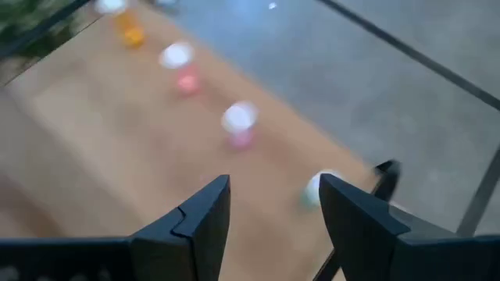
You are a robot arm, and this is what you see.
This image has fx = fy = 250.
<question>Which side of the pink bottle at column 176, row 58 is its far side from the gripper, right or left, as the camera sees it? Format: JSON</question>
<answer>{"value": "left"}</answer>
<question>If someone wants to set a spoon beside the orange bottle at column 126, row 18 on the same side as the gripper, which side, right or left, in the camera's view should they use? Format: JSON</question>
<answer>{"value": "right"}</answer>
